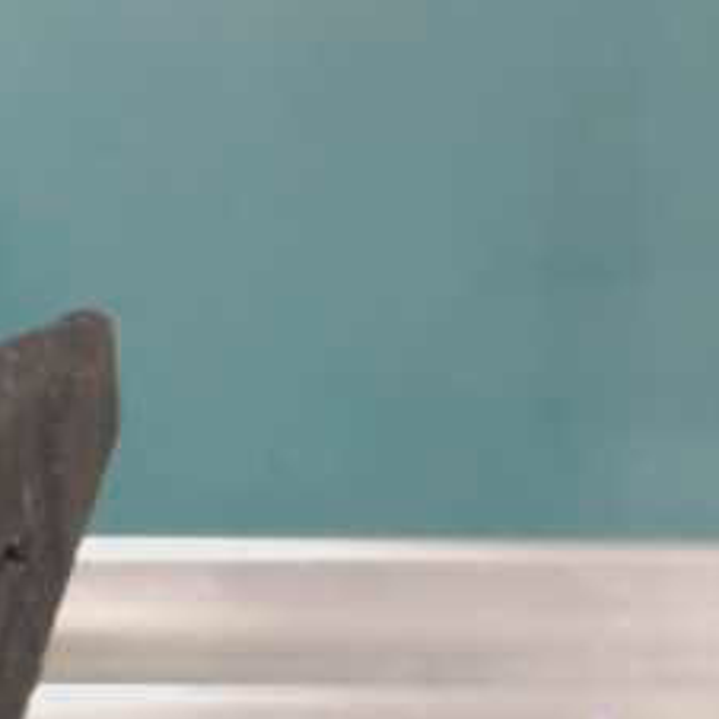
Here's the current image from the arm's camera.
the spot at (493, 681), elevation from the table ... 2 centimetres
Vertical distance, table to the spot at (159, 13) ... 0 centimetres
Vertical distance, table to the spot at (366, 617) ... 2 centimetres
